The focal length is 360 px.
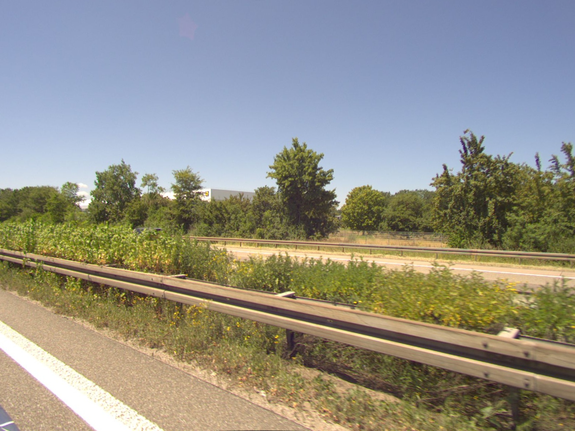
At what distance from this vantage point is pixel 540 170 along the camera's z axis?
21.8 metres

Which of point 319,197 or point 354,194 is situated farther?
point 354,194

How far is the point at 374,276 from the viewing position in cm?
1307

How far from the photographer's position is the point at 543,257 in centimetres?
1820

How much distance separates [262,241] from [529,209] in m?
17.9

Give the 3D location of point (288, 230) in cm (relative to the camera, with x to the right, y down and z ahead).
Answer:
(2, 129, 3138)

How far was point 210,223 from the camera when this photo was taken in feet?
121

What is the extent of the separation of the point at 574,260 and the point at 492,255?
10.5 ft

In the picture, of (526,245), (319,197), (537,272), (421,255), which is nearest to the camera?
(537,272)

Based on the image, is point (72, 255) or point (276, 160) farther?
point (276, 160)

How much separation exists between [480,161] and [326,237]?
1222 centimetres

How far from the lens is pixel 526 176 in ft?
73.0

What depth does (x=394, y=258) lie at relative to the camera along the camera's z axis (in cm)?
2226

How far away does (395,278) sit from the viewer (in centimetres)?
1270

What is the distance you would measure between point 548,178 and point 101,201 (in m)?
56.4

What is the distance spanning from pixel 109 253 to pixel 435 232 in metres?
56.7

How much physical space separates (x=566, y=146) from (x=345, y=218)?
44.4 metres

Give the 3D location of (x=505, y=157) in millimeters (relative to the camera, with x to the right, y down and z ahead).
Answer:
(13125, -3395, 22700)

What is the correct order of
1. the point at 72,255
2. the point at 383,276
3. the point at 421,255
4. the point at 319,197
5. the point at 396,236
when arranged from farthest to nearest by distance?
the point at 396,236 → the point at 319,197 → the point at 421,255 → the point at 383,276 → the point at 72,255

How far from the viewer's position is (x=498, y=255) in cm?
1927

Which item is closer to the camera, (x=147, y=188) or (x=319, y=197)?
(x=319, y=197)

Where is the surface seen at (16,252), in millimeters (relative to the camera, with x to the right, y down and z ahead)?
(-7018, 940, 8819)

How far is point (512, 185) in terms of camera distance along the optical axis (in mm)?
22388
